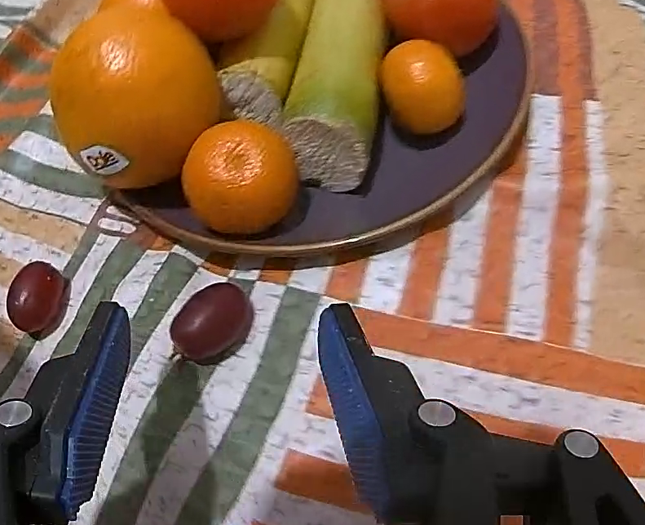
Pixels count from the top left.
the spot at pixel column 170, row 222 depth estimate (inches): 7
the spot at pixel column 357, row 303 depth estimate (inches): 6
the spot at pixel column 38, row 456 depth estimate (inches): 3
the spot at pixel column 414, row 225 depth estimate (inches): 6
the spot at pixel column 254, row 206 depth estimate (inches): 6
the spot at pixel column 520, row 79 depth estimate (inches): 7
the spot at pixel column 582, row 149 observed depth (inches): 7
